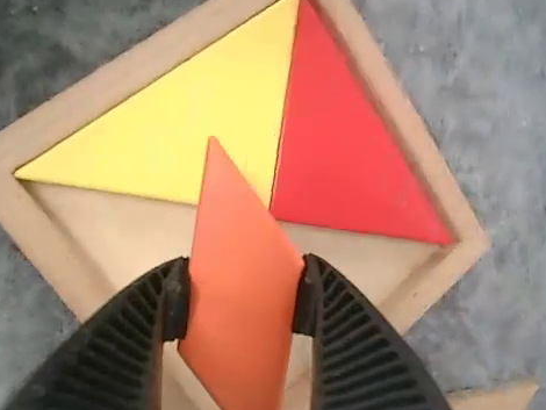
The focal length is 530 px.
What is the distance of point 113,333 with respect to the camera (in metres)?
0.10

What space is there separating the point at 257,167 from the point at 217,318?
0.179ft

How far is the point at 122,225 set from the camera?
0.15 meters

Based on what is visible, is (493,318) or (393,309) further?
(493,318)

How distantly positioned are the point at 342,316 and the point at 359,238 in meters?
0.08

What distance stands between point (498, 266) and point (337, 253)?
0.07 meters

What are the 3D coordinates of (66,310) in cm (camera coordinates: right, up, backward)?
(-5.8, -3.0, -14.7)

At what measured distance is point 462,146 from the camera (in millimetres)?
203

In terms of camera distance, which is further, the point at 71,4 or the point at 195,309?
the point at 71,4

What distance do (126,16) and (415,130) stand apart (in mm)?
101

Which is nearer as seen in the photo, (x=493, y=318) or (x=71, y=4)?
(x=71, y=4)

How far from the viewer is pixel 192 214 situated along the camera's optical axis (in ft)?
0.51

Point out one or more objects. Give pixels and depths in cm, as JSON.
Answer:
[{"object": "red triangle", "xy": [344, 145], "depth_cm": 17.1}, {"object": "orange parallelogram", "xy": [234, 238], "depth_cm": 12.0}, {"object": "yellow triangle", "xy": [175, 134], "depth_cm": 14.9}, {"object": "square wooden tray", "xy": [373, 64], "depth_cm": 17.3}]

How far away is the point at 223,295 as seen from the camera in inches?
4.70

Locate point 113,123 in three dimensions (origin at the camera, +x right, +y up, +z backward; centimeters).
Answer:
(-4.4, 2.2, -14.2)

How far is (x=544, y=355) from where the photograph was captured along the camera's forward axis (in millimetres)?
223

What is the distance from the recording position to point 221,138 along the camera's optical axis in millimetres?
154

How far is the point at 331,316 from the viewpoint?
106 mm
